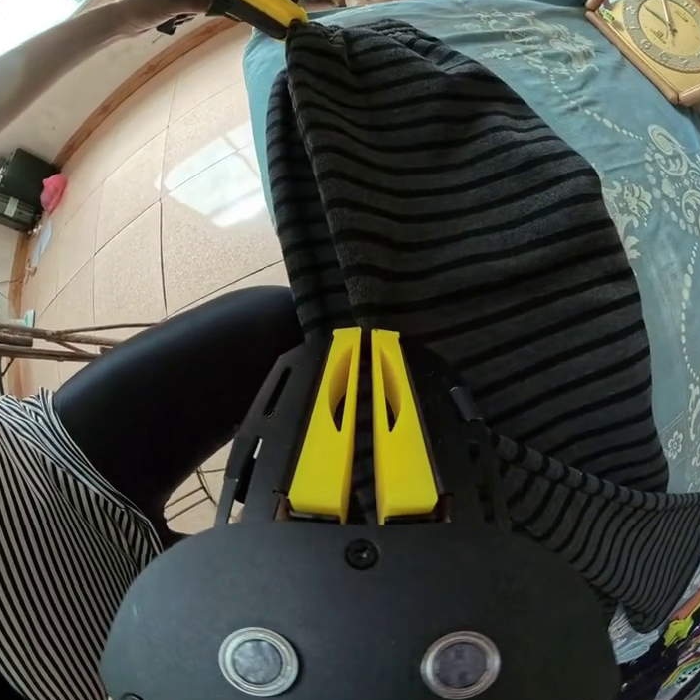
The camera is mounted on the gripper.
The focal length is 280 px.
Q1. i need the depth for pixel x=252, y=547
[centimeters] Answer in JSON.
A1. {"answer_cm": 4.6}

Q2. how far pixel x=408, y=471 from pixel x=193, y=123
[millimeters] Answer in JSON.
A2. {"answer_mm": 1867}

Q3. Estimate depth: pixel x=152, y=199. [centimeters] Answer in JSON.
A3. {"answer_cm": 112.3}

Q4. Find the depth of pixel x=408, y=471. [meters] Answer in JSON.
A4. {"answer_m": 0.066}

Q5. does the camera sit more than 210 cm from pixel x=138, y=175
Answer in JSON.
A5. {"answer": false}

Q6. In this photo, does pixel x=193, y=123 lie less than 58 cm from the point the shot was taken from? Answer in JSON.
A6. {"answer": false}

